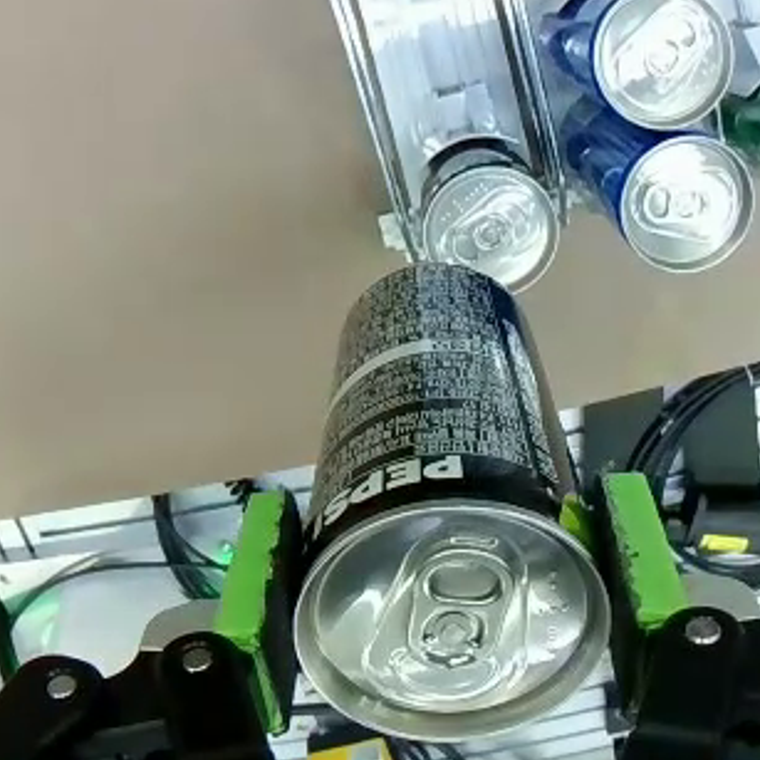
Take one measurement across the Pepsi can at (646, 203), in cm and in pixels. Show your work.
Physical size ≈ 4.4 cm
Opposite edges: (633, 247), (668, 133)
Apparent size = sqrt((668 - 633)^2 + (247 - 133)^2) = 119 px
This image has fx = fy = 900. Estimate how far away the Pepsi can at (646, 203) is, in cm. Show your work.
Distance from the camera = focal length * physical size / apparent size = 900 * 4.4 / 119 = 33.3 cm
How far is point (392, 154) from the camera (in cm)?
45.5
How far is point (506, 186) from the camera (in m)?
0.333
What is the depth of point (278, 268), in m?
0.477
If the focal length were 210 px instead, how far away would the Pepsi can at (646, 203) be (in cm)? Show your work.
Distance from the camera = focal length * physical size / apparent size = 210 * 4.4 / 119 = 7.8 cm
